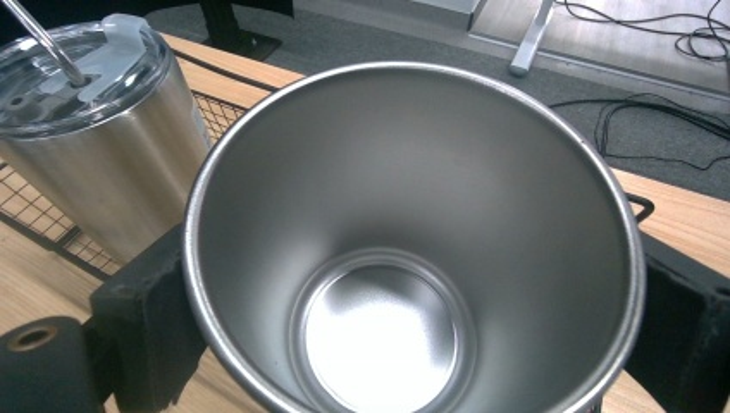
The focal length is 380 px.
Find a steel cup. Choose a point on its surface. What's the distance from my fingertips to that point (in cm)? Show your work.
Where the fingertips would meet: at (394, 228), depth ≈ 11.2 cm
Steel cup: at (414, 250), depth ≈ 11.5 cm
Forward = object depth - fingertip depth = 11.5 - 11.2 = 0.3 cm
Right of the fingertips ≈ 0.6 cm
Down from the fingertips ≈ 0.7 cm
Straight-line distance = sqrt(forward^2 + right^2 + down^2) = sqrt(0.3^2 + 0.6^2 + 0.7^2) = 1.0 cm
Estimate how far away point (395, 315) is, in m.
0.111
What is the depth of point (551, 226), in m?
0.083
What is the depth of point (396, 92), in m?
0.088
